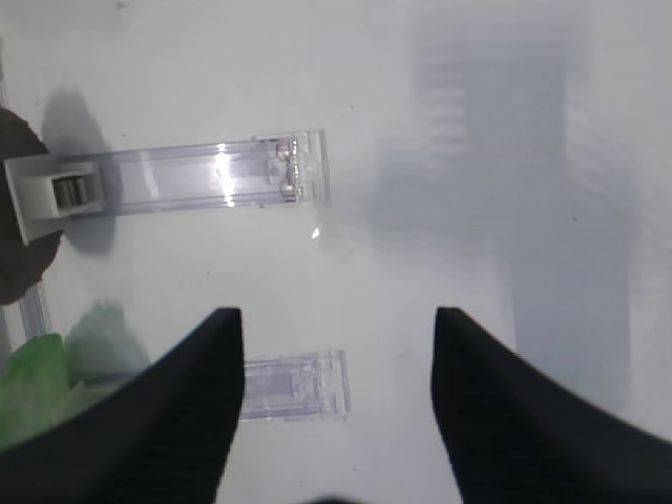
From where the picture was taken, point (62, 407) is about 26 cm away.
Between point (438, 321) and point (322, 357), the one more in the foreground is point (438, 321).
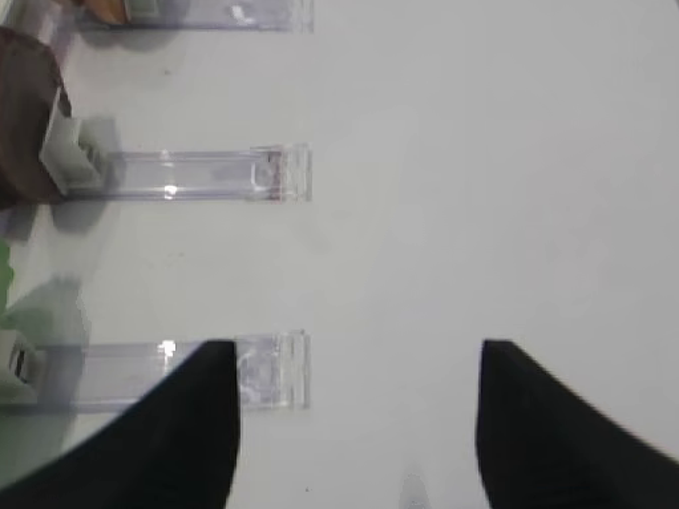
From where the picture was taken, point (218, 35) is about 46 cm away.
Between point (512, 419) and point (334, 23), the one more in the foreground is point (512, 419).
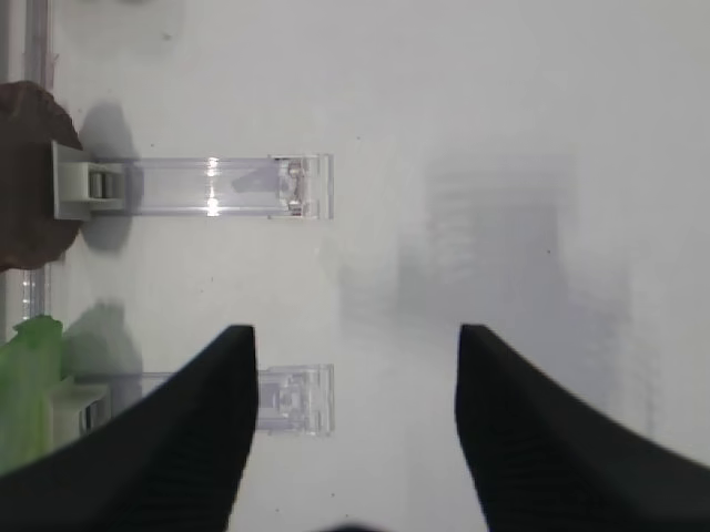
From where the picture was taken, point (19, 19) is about 32 cm away.
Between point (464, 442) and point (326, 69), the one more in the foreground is point (464, 442).
